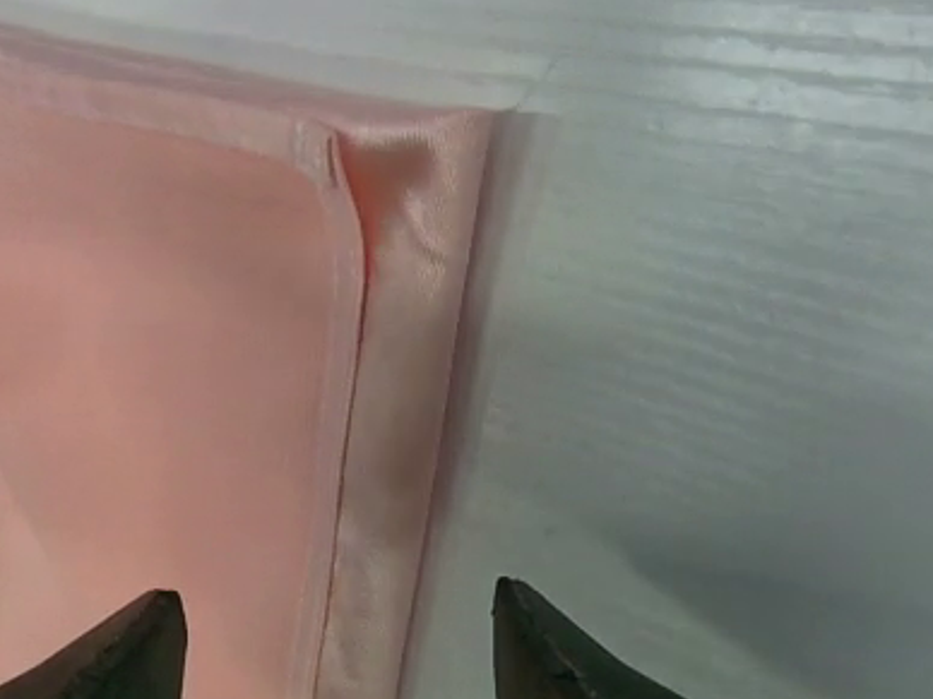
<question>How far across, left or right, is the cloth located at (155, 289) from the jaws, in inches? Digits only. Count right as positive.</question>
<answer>-1.7</answer>
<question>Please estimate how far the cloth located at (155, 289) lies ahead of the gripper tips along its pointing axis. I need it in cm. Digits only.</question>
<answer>9.5</answer>
